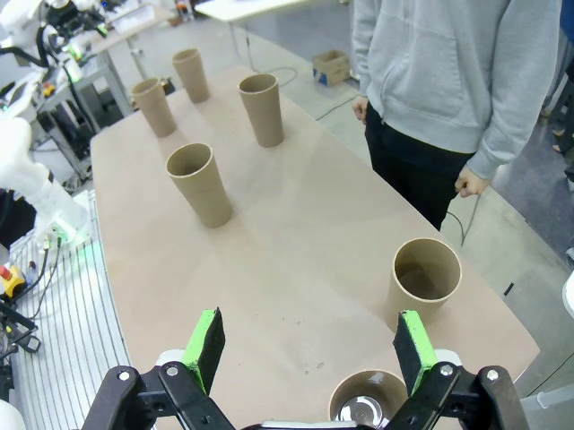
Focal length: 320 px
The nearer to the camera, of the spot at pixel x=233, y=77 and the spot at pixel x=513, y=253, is the spot at pixel x=233, y=77.
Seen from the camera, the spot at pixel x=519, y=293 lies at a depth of 127 centimetres.
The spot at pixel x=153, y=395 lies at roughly 9 centimetres from the camera.
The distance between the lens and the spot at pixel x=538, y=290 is 125 centimetres.
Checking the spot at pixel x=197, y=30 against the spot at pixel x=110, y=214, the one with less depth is the spot at pixel x=110, y=214.
